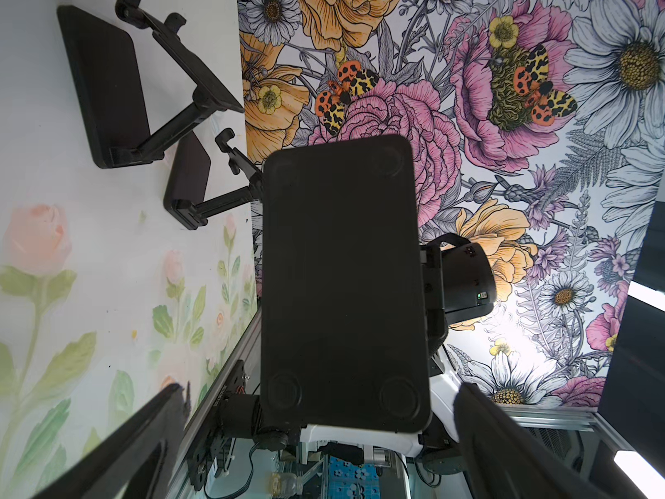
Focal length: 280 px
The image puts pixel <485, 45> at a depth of 593 mm.
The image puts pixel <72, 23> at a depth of 207 mm.
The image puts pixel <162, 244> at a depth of 328 mm.
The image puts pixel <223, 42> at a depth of 486 mm.
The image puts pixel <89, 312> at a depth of 234 mm.
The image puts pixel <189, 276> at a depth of 386 mm.
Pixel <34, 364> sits 192 mm from the camera.
